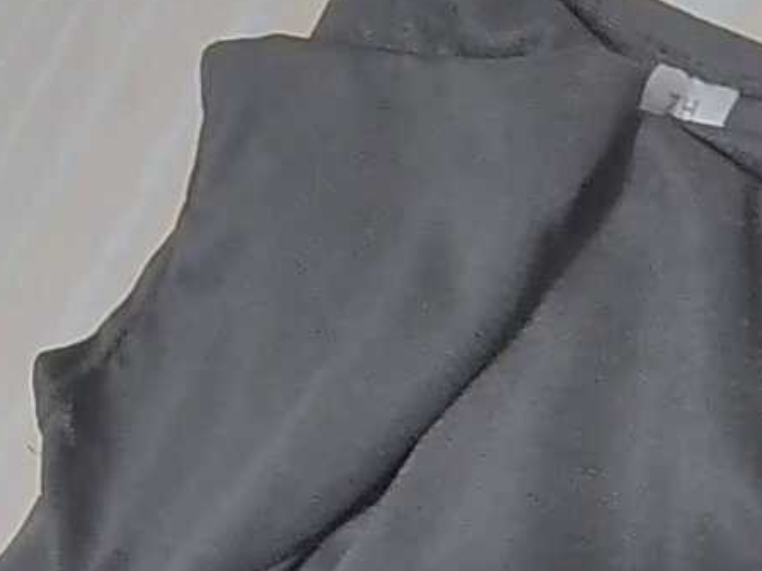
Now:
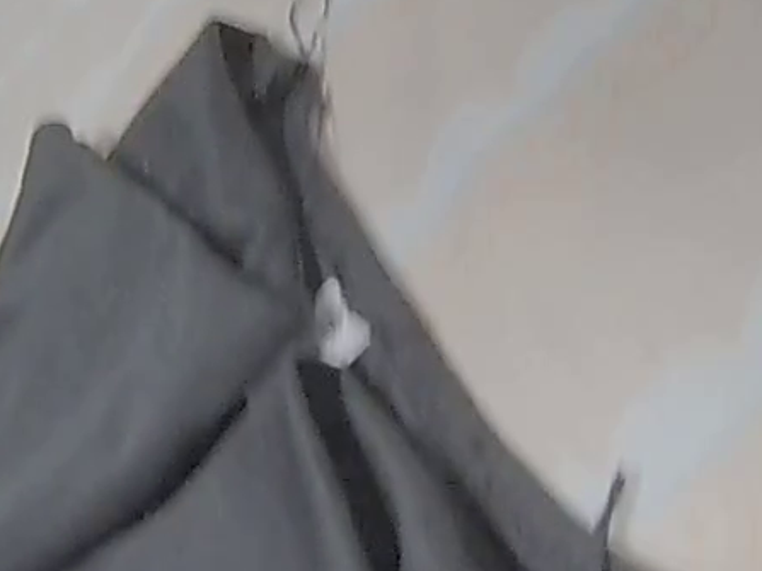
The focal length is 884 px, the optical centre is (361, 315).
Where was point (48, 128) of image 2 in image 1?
[219, 48]
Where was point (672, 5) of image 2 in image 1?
out of view
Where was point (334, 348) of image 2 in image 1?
[695, 114]
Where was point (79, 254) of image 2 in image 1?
[310, 142]
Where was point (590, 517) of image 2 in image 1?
out of view
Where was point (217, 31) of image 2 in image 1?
out of view
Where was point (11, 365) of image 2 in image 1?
[247, 291]
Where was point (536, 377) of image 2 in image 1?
out of view
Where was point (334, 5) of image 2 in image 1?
out of view
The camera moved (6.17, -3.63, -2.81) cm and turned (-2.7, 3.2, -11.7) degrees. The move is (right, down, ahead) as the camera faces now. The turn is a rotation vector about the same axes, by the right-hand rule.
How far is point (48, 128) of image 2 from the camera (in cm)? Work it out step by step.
Match in image 1: (219, 48)
Lens distortion: too large to triangulate
Depth ≈ 26.5 cm
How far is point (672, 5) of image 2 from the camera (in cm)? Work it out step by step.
Match in image 1: out of view, so can't triangulate
Depth ≈ 16.0 cm
